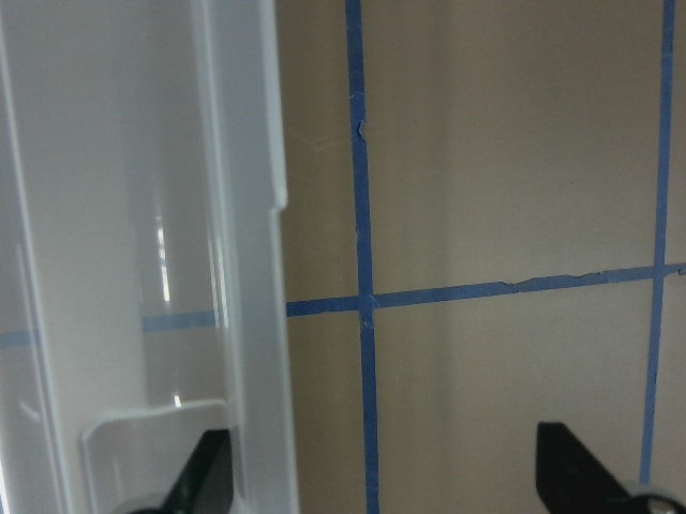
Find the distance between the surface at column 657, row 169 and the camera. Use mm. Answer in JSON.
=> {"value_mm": 375}
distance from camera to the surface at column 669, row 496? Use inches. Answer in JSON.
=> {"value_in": 17.0}
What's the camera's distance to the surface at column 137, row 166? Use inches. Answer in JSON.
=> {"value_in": 11.6}
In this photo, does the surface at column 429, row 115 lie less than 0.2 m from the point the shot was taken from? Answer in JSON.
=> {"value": false}
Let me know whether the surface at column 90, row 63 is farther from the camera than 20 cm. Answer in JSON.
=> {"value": true}
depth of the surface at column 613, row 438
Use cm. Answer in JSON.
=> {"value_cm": 40.8}
